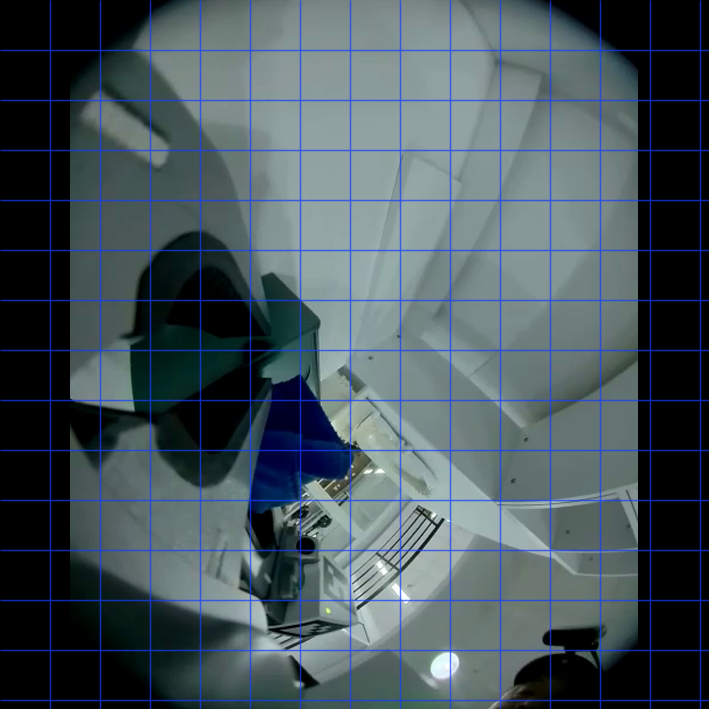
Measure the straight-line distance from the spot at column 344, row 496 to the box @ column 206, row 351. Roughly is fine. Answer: Approximately 557 centimeters
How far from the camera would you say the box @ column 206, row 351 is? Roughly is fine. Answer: Approximately 10 centimeters
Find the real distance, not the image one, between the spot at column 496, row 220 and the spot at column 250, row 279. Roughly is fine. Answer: Approximately 42 centimeters
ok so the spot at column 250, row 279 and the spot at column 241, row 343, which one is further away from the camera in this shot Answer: The spot at column 241, row 343
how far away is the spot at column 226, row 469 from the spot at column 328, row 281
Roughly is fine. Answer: Approximately 22 centimeters
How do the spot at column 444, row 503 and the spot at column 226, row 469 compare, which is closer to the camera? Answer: The spot at column 226, row 469
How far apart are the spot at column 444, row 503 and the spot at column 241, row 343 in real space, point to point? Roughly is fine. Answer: Approximately 166 centimeters
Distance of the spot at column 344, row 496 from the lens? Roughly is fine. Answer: Approximately 407 centimeters
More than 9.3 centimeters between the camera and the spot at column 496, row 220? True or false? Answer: True
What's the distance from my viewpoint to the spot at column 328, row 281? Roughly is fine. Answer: Approximately 22 centimeters
